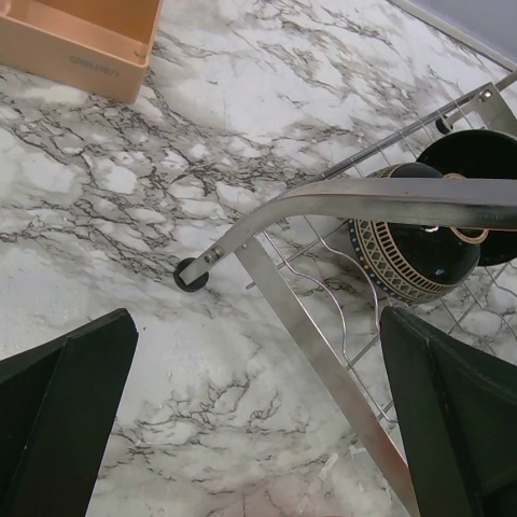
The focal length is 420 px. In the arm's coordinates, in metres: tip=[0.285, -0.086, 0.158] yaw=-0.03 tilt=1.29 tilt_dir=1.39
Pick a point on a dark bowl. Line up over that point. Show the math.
Dark bowl: at (475, 153)
Where the gripper would land: (159, 369)
Error right in the image ≈ 0.204 m
Error up in the image ≈ 0.163 m
Image right, in the arm's axes = (cos(yaw), sin(yaw)) = (cos(-0.03), sin(-0.03)) = (1.000, -0.030)
Image up, in the arm's axes = (-sin(yaw), cos(yaw)) = (0.030, 1.000)
Move = error right × image right + error up × image up = 0.204 × (1.000, -0.030) + 0.163 × (0.030, 1.000) = (0.209, 0.157) m
Target = tip + move = (0.285, -0.086) + (0.209, 0.157) = (0.494, 0.071) m
Distance to move = √(0.209² + 0.157²) = 0.261 m
Lined up to begin with (within 0.02 m)? 0.261 ≥ 0.02, so no
